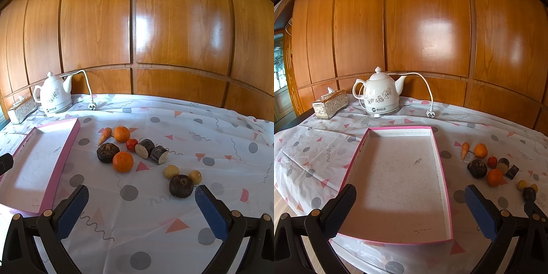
Question: Relative to the camera, is the carrot near (105, 136) farther off than the small red fruit near (132, 144)? Return a boolean.
Answer: true

Question: How far does the shallow pink-rimmed tray near (72, 135) lie from the point of view of this shot?
Answer: 304 mm

Question: Estimate the depth separation of the surface at (86, 47) relative to the surface at (167, 208).
Answer: 270 mm

Question: Pick the nearer of the surface at (106, 200) and the surface at (147, 165).
Answer: the surface at (106, 200)

